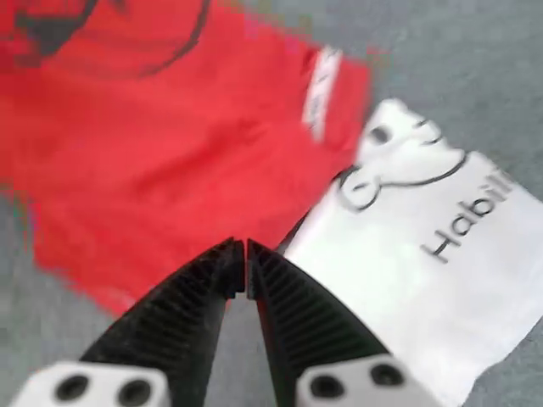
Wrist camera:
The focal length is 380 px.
(1) Need the white label near (321,94)'s length. [centimetres]
Solution: ~4.8 cm
(2) Looking at the picture, what's the actual width of the white label near (321,94) in centimetres?
Solution: ~1.3 cm
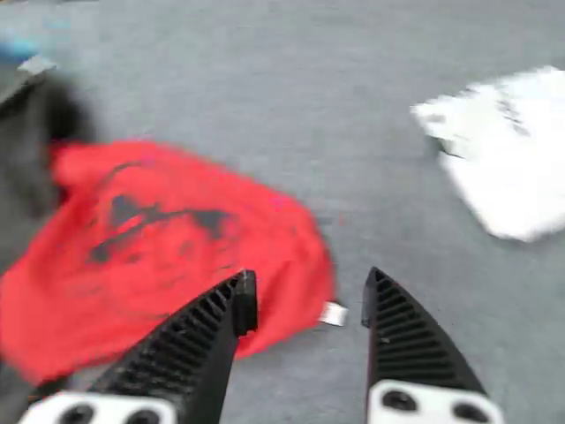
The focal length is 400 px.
(3) Looking at the picture, what's the actual width of the little white tag near (334,312) in centimetres?
Solution: ~2.0 cm
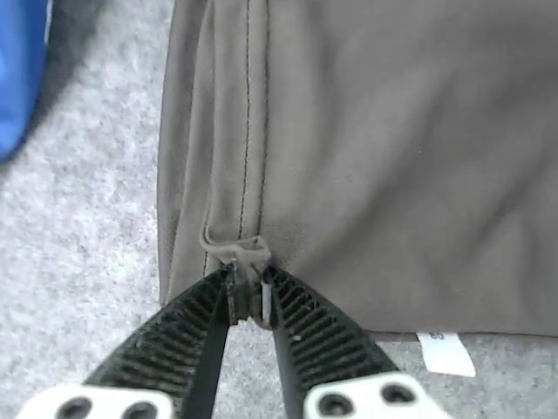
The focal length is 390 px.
(4) Looking at the picture, what's the actual width of the white tag near (444,351) in centimetres?
Solution: ~2.0 cm
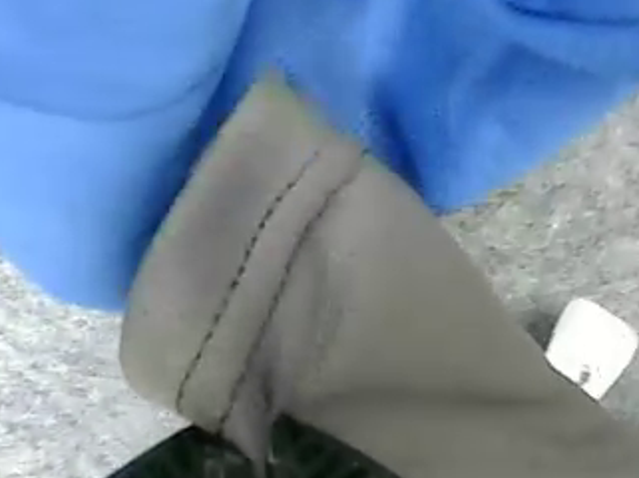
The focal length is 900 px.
(5) Looking at the picture, what's the actual width of the small white tag near (592,347) in centimetres?
Solution: ~1.6 cm
